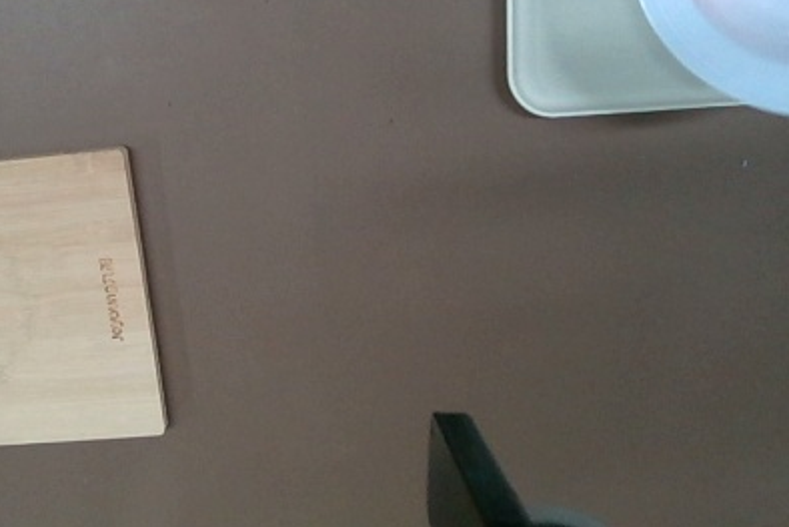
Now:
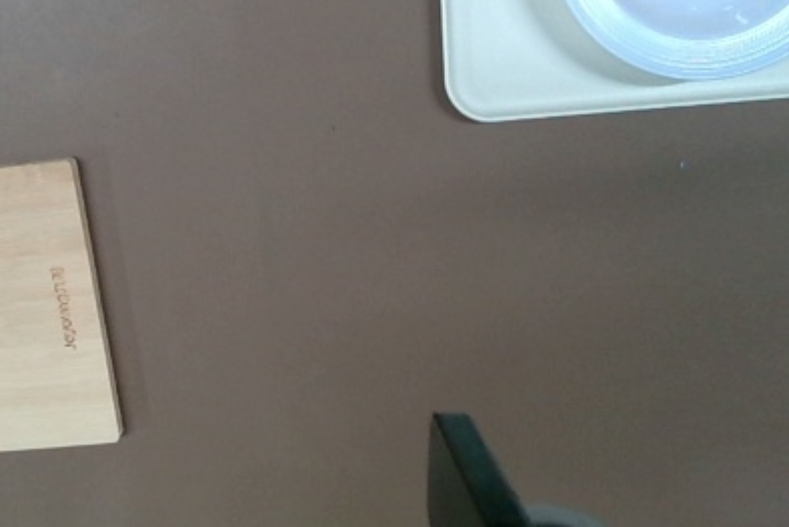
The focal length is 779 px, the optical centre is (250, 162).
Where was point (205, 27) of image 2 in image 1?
[263, 15]
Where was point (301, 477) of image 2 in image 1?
[347, 473]
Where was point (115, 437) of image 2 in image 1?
[159, 430]
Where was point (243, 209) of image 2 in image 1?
[296, 202]
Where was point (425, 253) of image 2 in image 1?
[481, 249]
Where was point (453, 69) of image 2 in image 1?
[516, 62]
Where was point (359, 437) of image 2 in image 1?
[407, 433]
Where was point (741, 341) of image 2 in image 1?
out of view
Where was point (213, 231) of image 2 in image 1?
[265, 223]
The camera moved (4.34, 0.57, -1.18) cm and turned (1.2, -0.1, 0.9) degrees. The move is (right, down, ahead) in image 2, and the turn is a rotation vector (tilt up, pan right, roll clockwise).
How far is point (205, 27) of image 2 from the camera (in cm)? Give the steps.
Match in image 1: (263, 15)
Lens distortion: small
With the camera's turn undone = (263, 15) rotated by (-1.2, 0.1, -0.9) degrees = (262, 32)
Disparity in x = 262 - 205 = 57 px
Pixels from centre = 262 - 250 = 12 px
Depth = (focal length · move right - pixels from centre · move ahead) / disparity = (779 · 4.34 - 12 · (-1.18)) / 57 = (3380.86 - (-14.16)) / 57 = 3395.02 / 57 = 59.6 cm
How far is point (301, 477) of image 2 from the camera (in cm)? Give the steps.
Match in image 1: (347, 473)
Lens distortion: small
With the camera's turn undone = (347, 473) rotated by (-1.2, 0.1, -0.9) degrees = (354, 491)
Disparity in x = 354 - 301 = 53 px
Pixels from centre = 354 - 250 = 104 px
Depth = (focal length · move right - pixels from centre · move ahead) / disparity = (779 · 4.34 - 104 · (-1.18)) / 53 = (3380.86 - (-122.72)) / 53 = 3503.58 / 53 = 66.1 cm
